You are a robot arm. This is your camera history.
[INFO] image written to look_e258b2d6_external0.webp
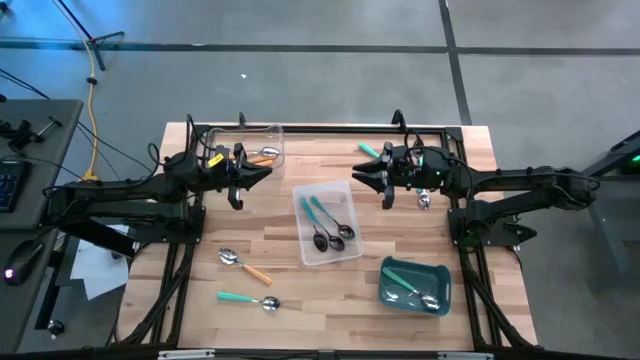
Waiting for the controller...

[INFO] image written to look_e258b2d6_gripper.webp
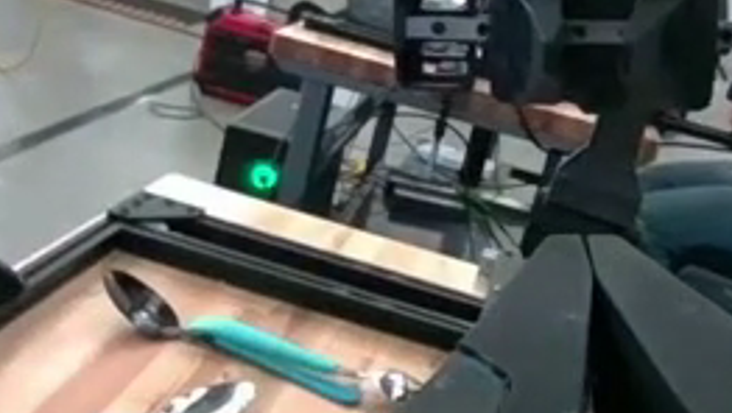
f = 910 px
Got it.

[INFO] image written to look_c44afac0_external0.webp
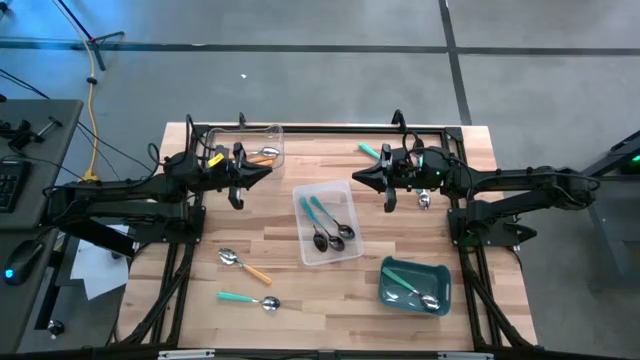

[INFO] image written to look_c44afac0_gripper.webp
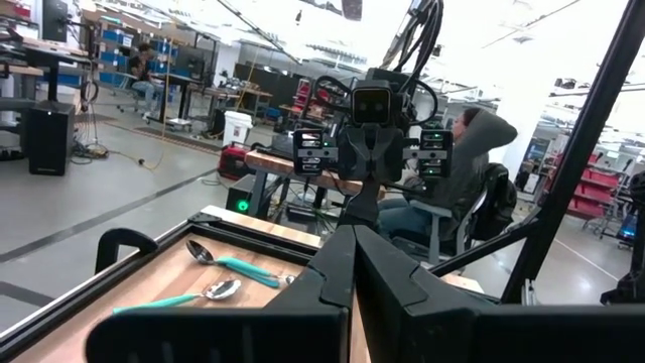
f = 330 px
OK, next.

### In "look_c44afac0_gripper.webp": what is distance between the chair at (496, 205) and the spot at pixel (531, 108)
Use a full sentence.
In the real scene, the chair at (496, 205) and the spot at pixel (531, 108) are separated by 12.1 ft, point to point.

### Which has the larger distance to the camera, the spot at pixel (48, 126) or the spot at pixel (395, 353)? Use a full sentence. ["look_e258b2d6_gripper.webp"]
Of the spot at pixel (48, 126) and the spot at pixel (395, 353), the one sitting further away is the spot at pixel (48, 126).

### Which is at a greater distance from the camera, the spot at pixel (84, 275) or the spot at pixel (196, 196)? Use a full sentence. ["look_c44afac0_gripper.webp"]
From the camera's viewpoint, the farther of the spot at pixel (84, 275) and the spot at pixel (196, 196) is the spot at pixel (196, 196).

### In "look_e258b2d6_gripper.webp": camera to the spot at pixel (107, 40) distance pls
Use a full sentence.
The spot at pixel (107, 40) appears at a camera distance of 15.2 ft.

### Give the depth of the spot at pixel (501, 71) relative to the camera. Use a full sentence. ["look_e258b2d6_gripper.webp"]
As far as I can tell, the spot at pixel (501, 71) is 1.2 ft from the camera.

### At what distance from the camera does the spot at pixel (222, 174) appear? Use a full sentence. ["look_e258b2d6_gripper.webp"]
The spot at pixel (222, 174) lies at roughly 7.9 ft from the camera.

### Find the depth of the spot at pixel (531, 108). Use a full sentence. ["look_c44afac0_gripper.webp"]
From the lens, the spot at pixel (531, 108) is about 15.6 ft away.

